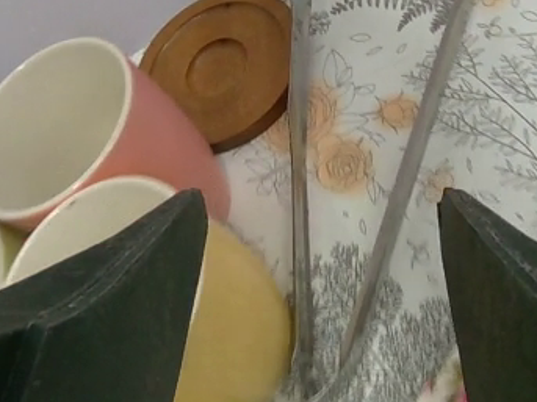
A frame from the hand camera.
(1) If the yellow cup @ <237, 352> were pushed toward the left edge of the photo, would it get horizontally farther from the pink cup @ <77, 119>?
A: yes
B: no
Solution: B
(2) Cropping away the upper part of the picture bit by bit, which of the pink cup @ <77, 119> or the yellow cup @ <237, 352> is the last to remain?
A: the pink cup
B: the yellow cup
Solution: B
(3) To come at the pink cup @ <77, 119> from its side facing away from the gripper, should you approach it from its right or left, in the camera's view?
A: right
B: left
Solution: B
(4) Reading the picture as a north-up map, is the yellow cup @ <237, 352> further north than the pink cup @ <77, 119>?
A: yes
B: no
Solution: B
